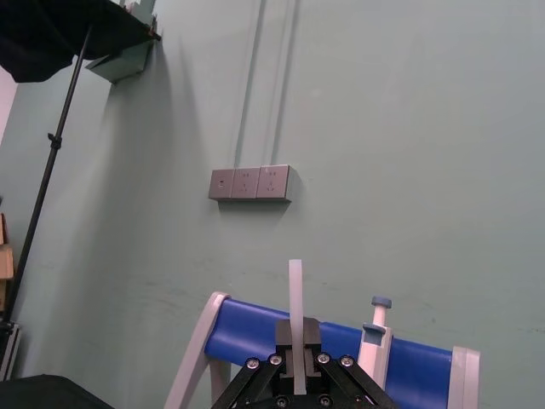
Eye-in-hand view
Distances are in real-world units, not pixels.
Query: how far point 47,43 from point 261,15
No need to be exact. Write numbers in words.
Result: Seven hundred sixty-five millimetres.
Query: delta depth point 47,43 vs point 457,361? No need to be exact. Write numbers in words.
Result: Eight hundred ninety-three millimetres.
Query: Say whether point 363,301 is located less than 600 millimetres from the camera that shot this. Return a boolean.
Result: False
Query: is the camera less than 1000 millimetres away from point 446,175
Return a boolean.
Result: True
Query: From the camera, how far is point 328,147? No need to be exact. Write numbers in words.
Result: Eight hundred fifty-five millimetres.
